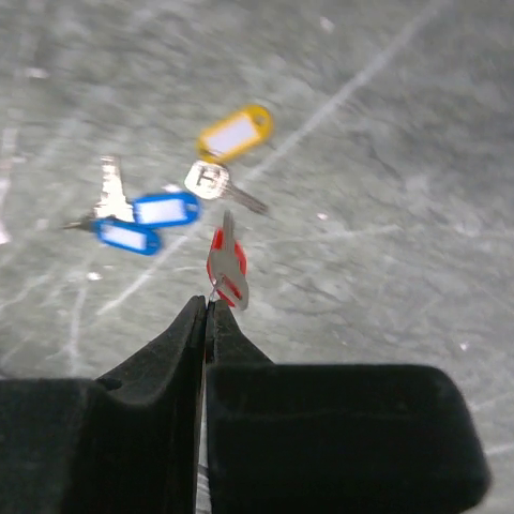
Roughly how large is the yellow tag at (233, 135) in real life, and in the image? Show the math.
Real span ≈ 4.9 cm
Opposite edges: (199, 154), (270, 115)
Span in pixels = √((270 - 199)² + (154 - 115)²) = 81 px
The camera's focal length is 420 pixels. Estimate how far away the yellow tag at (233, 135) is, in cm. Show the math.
Depth = focal length · real span / span in pixels = 420 · 4.9 / 81 = 25.4 cm
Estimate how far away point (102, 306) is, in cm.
32.5
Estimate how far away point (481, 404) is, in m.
0.30
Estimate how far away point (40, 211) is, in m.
0.30
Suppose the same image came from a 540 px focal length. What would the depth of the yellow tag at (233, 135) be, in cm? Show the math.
Depth = focal length · real span / span in pixels = 540 · 4.9 / 81 = 32.7 cm
